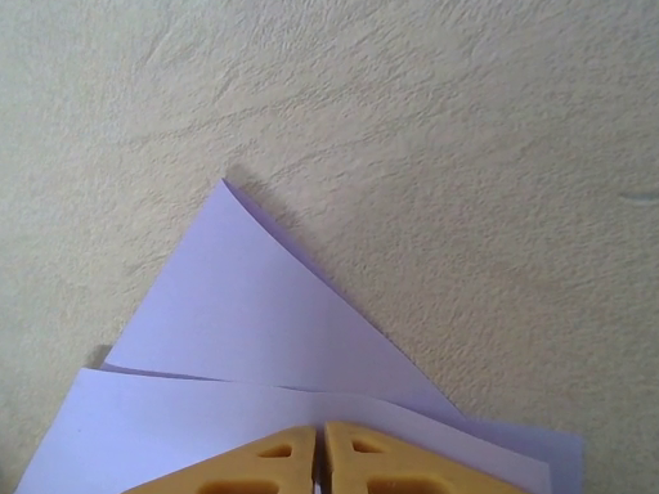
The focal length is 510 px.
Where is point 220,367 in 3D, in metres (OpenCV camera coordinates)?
(-0.022, 0.024, 0.100)

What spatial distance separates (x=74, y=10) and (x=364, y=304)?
3.19 inches

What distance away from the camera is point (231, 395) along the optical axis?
10.0 centimetres

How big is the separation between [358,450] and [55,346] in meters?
0.09

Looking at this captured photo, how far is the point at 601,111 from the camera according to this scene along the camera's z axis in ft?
0.21

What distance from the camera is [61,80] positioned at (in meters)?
0.10

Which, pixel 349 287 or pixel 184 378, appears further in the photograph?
pixel 184 378

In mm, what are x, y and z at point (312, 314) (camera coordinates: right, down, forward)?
(-3, 12, 88)

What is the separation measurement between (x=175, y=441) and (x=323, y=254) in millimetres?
59

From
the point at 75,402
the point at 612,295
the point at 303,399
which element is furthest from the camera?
the point at 75,402

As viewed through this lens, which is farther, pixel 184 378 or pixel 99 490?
pixel 99 490

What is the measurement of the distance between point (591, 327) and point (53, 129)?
0.361ft

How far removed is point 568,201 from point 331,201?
0.114 feet

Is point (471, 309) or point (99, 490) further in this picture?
point (99, 490)

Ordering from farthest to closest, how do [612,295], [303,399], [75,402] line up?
1. [75,402]
2. [303,399]
3. [612,295]

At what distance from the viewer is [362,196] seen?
80 millimetres

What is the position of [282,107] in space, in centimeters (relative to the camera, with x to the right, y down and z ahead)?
(-0.8, -2.3, 8.3)

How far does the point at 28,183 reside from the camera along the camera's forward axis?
117 millimetres

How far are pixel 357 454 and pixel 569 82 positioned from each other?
6.0 centimetres

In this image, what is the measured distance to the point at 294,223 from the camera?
0.09m

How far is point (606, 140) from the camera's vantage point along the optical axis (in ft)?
0.21

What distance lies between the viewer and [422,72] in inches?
2.83

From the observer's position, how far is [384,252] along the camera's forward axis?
3.14 inches
